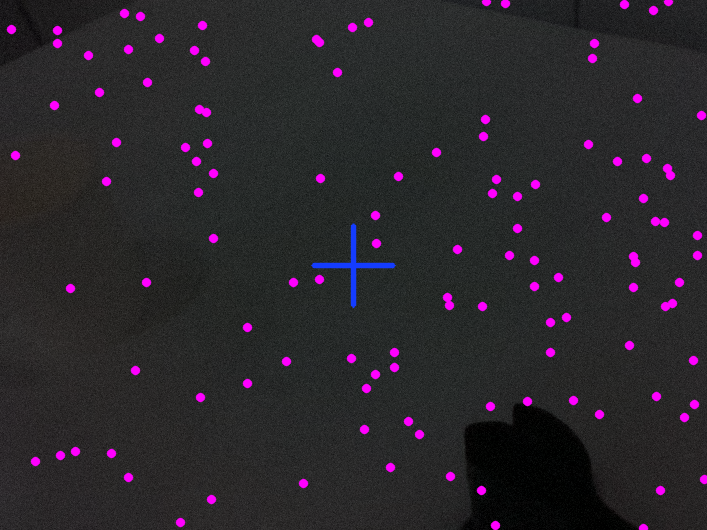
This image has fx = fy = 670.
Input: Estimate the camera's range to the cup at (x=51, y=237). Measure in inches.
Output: Looks like 10.5 inches.
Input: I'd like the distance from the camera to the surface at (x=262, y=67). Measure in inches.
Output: 20.3 inches.
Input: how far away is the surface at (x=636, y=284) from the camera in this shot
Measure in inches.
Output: Looks like 11.6 inches.
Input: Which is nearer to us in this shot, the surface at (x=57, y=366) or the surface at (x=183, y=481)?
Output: The surface at (x=183, y=481) is the nearer one.
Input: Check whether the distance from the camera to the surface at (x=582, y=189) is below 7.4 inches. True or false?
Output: false
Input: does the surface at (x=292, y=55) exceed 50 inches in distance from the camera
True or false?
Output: false
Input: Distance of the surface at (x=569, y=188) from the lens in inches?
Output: I'd estimate 13.7 inches.
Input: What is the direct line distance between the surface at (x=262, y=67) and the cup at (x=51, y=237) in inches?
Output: roughly 11.4 inches
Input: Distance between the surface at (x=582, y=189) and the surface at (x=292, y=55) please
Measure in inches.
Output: It's about 10.7 inches.
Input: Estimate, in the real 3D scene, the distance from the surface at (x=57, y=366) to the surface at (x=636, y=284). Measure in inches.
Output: I'd say 10.6 inches.
